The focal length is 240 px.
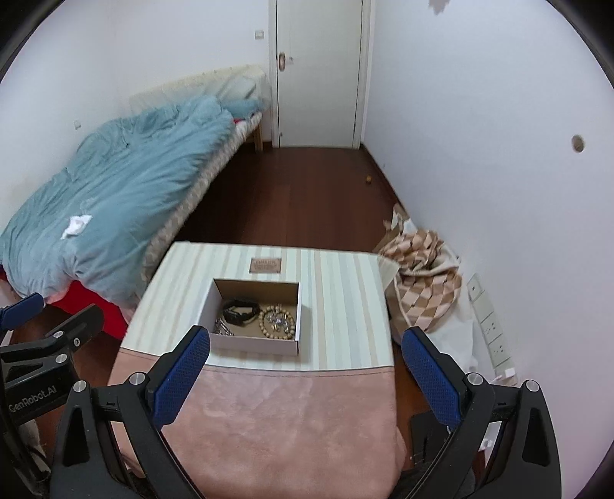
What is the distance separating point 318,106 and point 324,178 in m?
0.886

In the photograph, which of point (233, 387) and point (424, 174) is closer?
point (233, 387)

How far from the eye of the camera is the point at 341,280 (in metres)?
0.535

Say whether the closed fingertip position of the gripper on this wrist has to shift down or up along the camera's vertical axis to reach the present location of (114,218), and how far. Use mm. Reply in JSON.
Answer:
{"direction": "up", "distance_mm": 150}

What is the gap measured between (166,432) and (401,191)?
64.66 inches

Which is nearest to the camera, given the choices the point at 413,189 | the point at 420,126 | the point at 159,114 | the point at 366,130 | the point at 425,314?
the point at 425,314

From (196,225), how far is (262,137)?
1386mm

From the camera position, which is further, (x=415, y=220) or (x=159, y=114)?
(x=159, y=114)

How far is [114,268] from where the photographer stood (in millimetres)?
445

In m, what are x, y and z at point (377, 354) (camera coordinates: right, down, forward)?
(0.136, 0.177, 0.411)

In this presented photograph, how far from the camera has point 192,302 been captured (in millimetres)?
483

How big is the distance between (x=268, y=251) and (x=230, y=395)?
1.172 feet

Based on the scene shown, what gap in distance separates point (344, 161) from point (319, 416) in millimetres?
2144

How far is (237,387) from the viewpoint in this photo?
363mm

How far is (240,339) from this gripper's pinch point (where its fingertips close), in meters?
0.274

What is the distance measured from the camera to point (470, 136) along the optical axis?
0.654 m

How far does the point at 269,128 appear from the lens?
2.159 m

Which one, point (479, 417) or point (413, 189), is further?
point (413, 189)

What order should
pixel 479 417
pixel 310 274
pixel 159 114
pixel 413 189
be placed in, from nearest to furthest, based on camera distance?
pixel 479 417, pixel 310 274, pixel 413 189, pixel 159 114

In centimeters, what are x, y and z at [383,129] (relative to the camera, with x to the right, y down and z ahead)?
(62.6, -105.5, 161.6)

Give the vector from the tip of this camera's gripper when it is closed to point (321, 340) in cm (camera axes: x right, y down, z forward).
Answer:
(2.9, 11.4, 30.5)

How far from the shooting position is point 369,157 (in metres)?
2.075

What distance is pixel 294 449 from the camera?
291 mm

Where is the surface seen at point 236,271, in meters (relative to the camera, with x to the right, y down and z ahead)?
(-0.164, 0.026, 0.549)

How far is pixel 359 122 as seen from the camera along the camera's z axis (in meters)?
2.102

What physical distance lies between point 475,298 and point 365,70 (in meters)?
2.186

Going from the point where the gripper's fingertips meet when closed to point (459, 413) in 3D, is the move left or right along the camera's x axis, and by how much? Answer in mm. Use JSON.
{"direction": "right", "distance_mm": 51}
